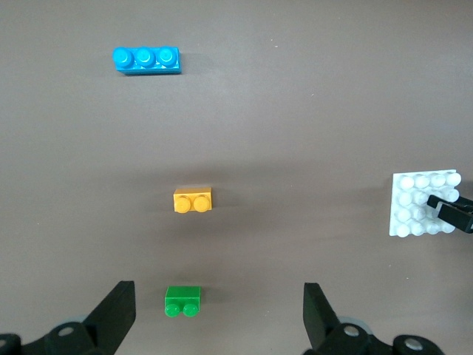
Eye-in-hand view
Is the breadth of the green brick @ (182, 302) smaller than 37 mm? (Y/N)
N

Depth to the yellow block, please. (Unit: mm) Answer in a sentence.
The camera is separated from the yellow block by 480 mm.

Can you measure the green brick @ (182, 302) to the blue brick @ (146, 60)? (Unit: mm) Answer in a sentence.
The 3D distance between the green brick @ (182, 302) and the blue brick @ (146, 60) comes to 412 mm.

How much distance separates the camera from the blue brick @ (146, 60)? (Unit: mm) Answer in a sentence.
The camera depth at the blue brick @ (146, 60) is 418 mm.

